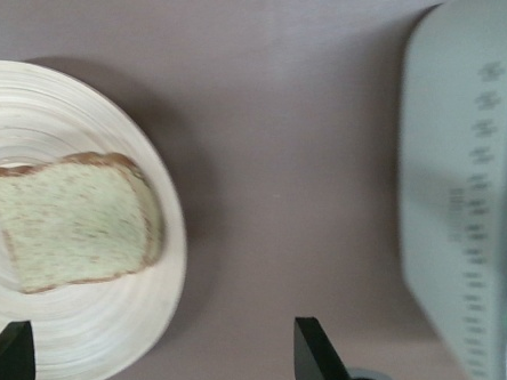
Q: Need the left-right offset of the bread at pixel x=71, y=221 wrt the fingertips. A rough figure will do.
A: Left: 0.09 meters
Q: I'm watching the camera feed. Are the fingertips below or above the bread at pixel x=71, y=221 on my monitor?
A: Below
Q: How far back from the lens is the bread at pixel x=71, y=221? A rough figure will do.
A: 0.38 meters
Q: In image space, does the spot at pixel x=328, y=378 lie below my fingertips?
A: Yes
